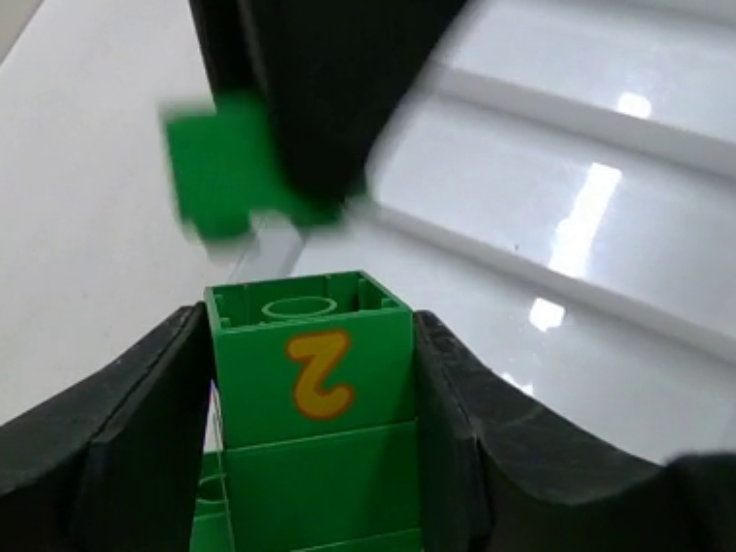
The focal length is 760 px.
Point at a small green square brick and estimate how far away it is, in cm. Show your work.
Location: (343, 485)
Edge pixels: (229, 505), (417, 476)
Size in pixels = √((417 - 229)² + (505 - 476)²) = 190 px
Real size ≈ 3.1 cm
Depth = focal length · real size / size in pixels = 760 · 3.1 / 190 = 12.4 cm
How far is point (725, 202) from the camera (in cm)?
34.0
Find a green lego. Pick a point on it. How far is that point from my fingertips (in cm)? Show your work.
Where the fingertips would meet: pixel (304, 326), depth ≈ 14.9 cm
Green lego: pixel (223, 155), depth ≈ 11.4 cm
Forward = object depth - fingertip depth = 11.4 - 14.9 = -3.5 cm
Right of the fingertips ≈ -1.1 cm
Down from the fingertips ≈ -2.9 cm
Straight-line distance = √(forward² + right² + down²) = √((-3.5)² + (-1.1)² + (-2.9)²) = 4.7 cm
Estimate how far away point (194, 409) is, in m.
0.135
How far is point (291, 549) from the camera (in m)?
0.124
